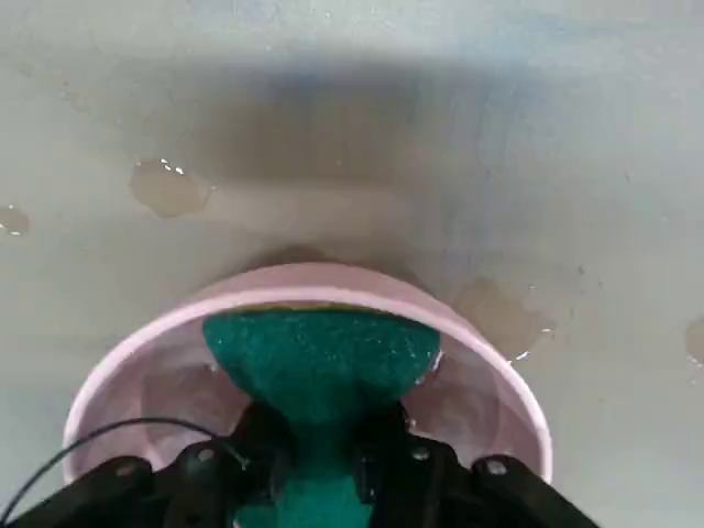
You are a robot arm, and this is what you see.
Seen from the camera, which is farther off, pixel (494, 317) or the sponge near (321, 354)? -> pixel (494, 317)
